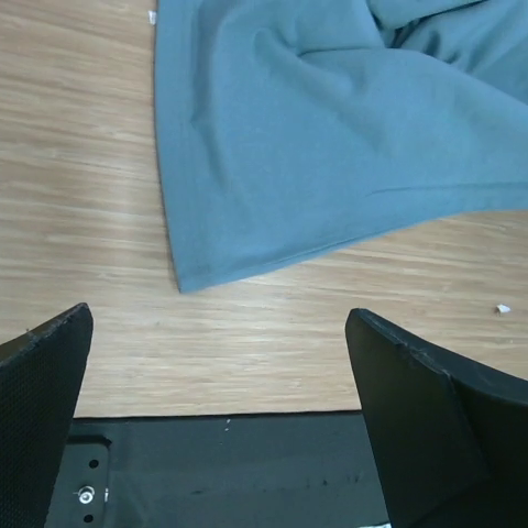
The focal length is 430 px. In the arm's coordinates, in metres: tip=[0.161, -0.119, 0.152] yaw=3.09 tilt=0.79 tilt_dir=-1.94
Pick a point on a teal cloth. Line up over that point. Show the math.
Teal cloth: pixel (322, 125)
Where the gripper would land: (157, 266)
Offset right in the picture ≈ 0.118 m
Offset up in the picture ≈ 0.095 m
Picture right, in the arm's axes = (cos(yaw), sin(yaw)) = (cos(3.09), sin(3.09)) = (-0.999, 0.052)
Picture up, in the arm's axes = (-sin(yaw), cos(yaw)) = (-0.052, -0.999)
Move = offset right × picture right + offset up × picture up = 0.118 × (-0.999, 0.052) + 0.095 × (-0.052, -0.999) = (-0.123, -0.089) m
Target = tip + move = (0.161, -0.119) + (-0.123, -0.089) = (0.038, -0.208) m
Length of the move = √((-0.123)² + (-0.089)²) = 0.152 m
Lined up to begin with (within 0.02 m)? 0.152 ≥ 0.02, so no
